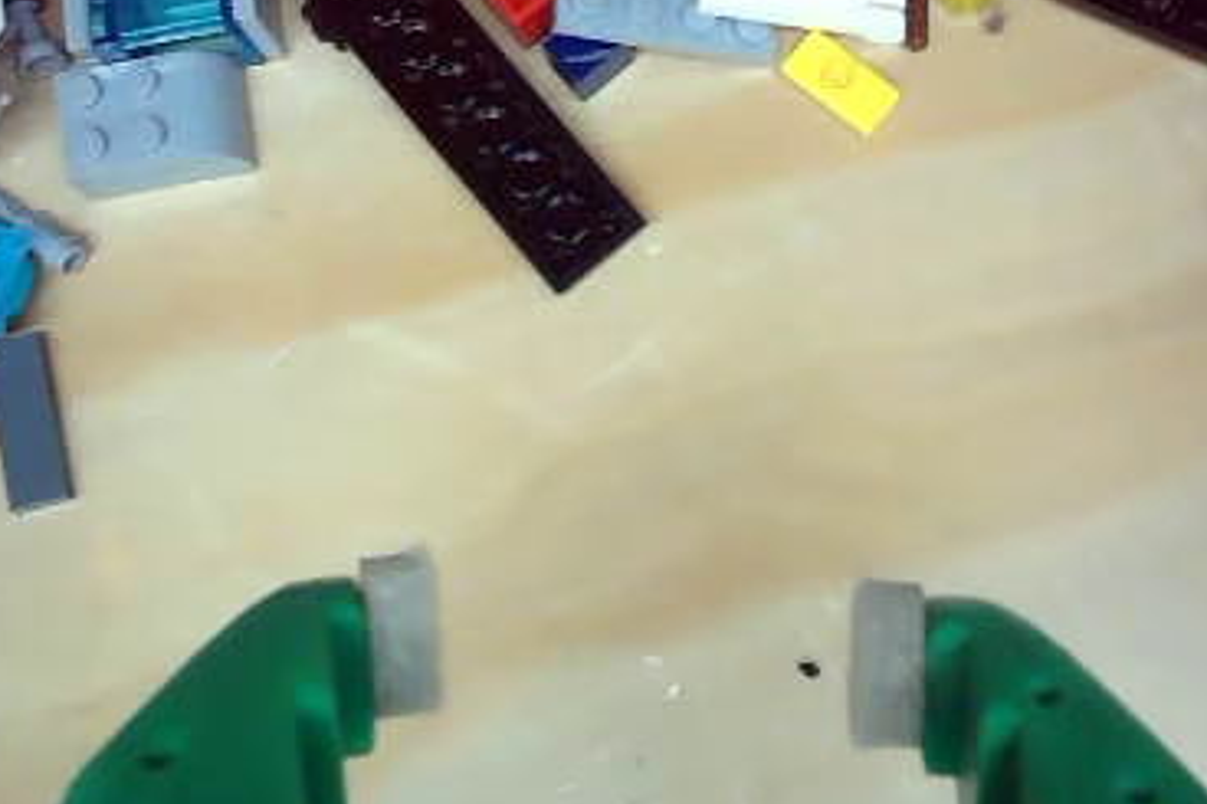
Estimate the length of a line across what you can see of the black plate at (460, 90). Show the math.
Physical span ~ 2.0 cm
Edges: (409, 121), (497, 47)
Span in pixels = sqrt((497 - 409)**2 + (121 - 47)**2) = 115 px
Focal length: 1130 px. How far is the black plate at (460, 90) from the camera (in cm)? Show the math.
Depth = focal length * physical span / span in pixels = 1130 * 2.0 / 115 = 19.7 cm
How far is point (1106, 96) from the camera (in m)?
0.20
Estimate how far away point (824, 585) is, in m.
0.19
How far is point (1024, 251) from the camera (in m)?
0.20
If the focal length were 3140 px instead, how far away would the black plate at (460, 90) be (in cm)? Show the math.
Depth = focal length * physical span / span in pixels = 3140 * 2.0 / 115 = 54.6 cm
